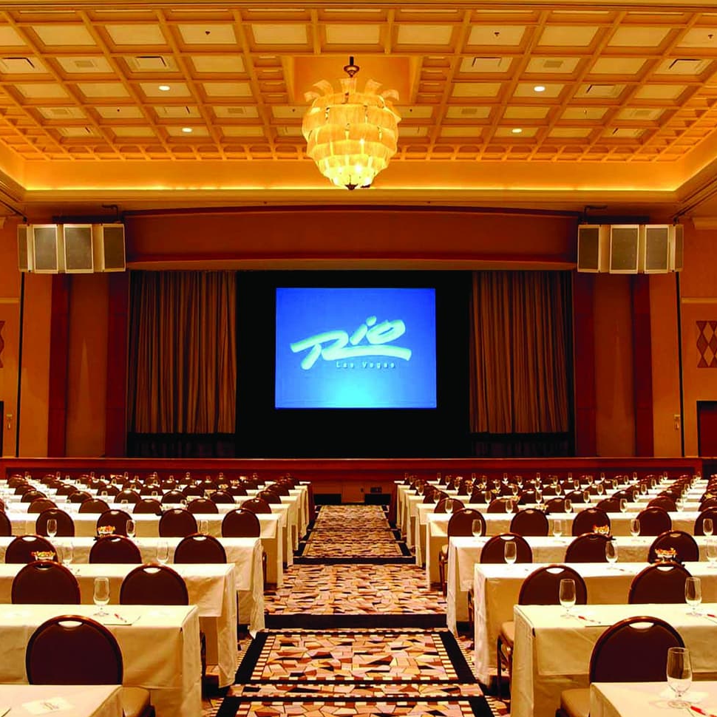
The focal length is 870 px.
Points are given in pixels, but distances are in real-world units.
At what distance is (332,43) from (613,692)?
9.98m

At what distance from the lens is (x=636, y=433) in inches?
679

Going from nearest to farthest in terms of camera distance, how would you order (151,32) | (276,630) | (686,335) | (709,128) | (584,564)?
(584,564), (276,630), (151,32), (709,128), (686,335)

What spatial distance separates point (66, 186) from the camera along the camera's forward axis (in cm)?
1634

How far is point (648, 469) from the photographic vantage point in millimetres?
16307

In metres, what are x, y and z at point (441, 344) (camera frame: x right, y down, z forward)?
(1.85, -0.30, 19.35)

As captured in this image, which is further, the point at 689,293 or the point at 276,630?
the point at 689,293

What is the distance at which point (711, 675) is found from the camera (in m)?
3.80

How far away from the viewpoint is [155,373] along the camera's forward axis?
18.8 m

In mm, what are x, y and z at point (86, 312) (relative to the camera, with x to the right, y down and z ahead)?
(-5565, -944, 17713)

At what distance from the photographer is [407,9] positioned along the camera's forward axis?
9.89 meters

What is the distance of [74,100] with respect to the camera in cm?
1311

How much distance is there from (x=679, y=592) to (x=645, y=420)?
43.3 ft

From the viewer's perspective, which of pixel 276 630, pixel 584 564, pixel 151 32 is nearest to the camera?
pixel 584 564

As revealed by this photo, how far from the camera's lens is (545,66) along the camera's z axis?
1198cm

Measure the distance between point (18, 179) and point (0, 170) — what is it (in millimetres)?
1373

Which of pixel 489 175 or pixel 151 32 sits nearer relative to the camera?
pixel 151 32

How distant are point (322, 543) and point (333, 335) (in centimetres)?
771

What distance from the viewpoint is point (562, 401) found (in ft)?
62.0

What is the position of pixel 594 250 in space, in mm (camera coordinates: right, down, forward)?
(4421, -2028, 16284)

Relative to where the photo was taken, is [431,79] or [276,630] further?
[431,79]

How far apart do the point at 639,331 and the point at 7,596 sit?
1459 centimetres

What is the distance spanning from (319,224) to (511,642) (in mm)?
13118
